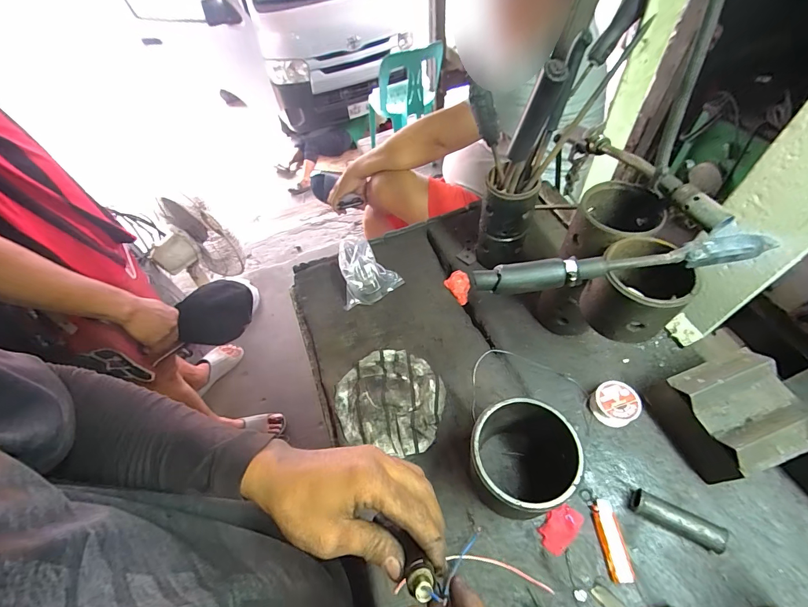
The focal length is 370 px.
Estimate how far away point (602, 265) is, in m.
0.345
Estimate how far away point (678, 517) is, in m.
0.408
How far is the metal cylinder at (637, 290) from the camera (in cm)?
39.5
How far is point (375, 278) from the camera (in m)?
0.620
